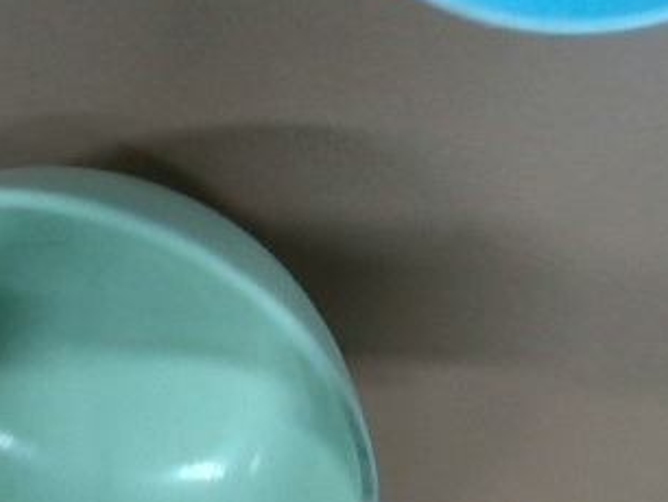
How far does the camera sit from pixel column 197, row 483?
23.3cm
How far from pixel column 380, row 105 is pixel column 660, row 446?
12.5cm
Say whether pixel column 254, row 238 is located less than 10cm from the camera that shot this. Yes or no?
no
